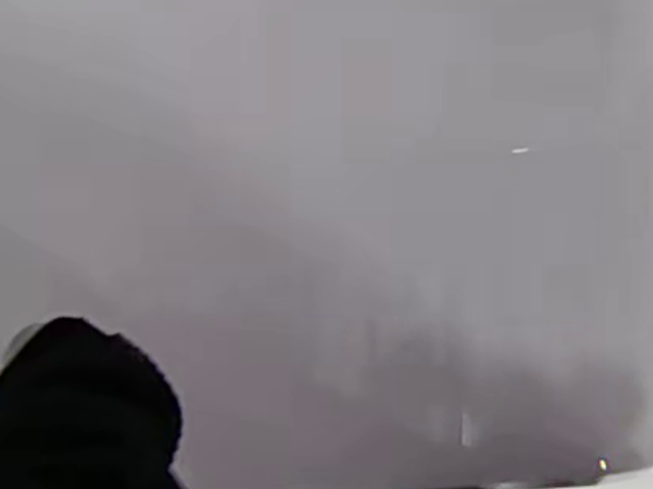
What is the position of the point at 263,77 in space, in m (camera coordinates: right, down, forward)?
(-0.011, -0.031, 0.168)

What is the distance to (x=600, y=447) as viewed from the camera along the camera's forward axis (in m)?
0.166

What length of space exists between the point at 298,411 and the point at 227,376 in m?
0.015

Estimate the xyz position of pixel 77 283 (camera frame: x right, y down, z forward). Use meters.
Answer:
(-0.043, 0.007, 0.162)

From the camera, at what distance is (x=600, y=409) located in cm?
16.6

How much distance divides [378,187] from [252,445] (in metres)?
0.054

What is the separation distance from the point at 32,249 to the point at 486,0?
3.86 inches

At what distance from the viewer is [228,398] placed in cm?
16.3

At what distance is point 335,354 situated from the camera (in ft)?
0.550

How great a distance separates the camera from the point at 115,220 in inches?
6.51

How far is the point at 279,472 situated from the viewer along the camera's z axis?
0.162 m

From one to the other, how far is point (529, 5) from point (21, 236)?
0.107 metres

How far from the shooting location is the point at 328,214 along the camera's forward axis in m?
0.169

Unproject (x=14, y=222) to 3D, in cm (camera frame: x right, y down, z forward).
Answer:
(-5.4, -0.4, 16.4)

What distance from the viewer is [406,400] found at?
6.63 inches

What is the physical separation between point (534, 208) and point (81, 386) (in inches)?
4.10

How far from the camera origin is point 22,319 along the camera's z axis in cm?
16.0

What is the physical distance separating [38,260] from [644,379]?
116 millimetres
